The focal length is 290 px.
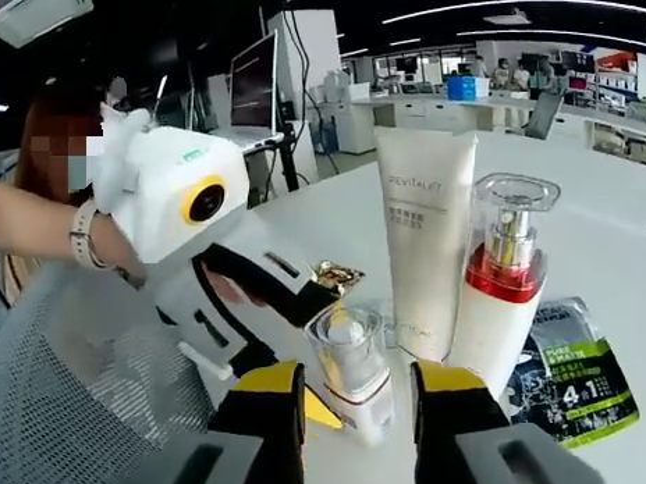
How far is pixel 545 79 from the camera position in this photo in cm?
310.6

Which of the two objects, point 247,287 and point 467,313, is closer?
point 467,313

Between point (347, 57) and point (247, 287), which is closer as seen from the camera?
point (247, 287)

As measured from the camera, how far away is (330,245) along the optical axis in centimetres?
42.2

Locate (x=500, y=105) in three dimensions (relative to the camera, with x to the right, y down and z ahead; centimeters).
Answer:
(148.8, -118.5, 197.9)

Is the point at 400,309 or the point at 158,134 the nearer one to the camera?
the point at 158,134

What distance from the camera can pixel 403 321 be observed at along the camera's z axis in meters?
0.184

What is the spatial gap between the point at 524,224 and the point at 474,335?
0.065 meters

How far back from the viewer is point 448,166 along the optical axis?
0.121 metres

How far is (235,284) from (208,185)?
0.271 feet

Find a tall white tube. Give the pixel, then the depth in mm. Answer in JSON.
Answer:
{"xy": [422, 234], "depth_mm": 145}

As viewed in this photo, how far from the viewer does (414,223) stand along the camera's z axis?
0.483ft

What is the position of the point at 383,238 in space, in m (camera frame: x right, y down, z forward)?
(0.086, -0.005, 0.412)

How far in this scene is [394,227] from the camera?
0.160 metres

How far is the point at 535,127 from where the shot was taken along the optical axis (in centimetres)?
153.0

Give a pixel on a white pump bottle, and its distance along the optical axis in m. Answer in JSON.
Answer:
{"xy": [503, 283], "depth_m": 0.112}

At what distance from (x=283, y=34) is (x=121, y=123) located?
451.6 cm

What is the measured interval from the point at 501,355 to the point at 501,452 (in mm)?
104

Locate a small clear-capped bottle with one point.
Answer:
(350, 366)

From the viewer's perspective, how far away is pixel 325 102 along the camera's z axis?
3.672 m
